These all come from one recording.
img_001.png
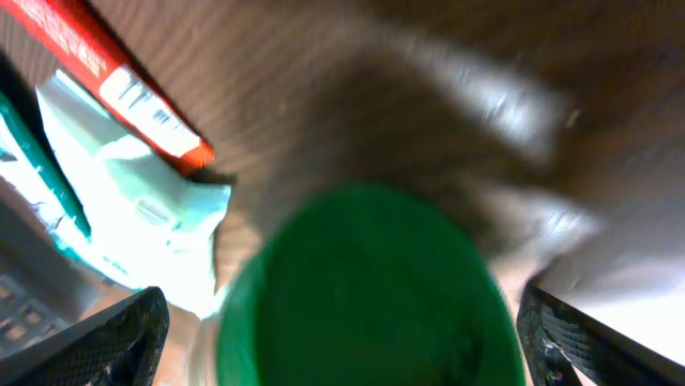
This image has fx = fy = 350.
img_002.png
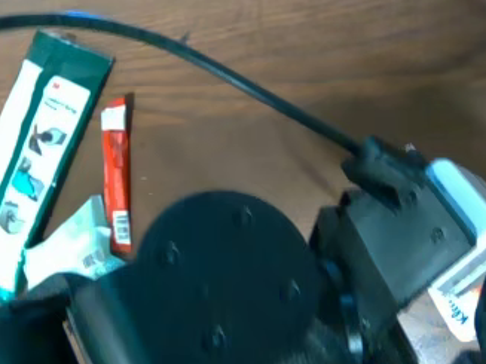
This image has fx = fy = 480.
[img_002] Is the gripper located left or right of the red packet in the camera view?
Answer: right
